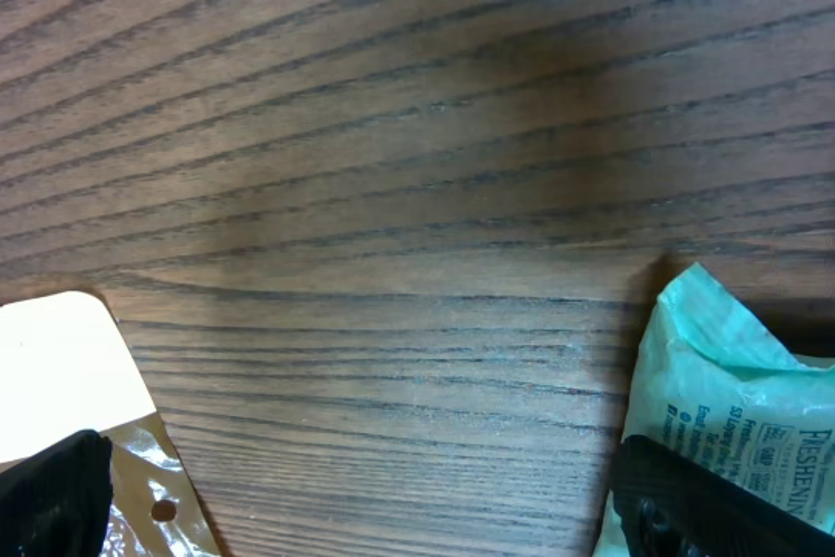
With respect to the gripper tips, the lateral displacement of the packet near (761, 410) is 67 millimeters right.
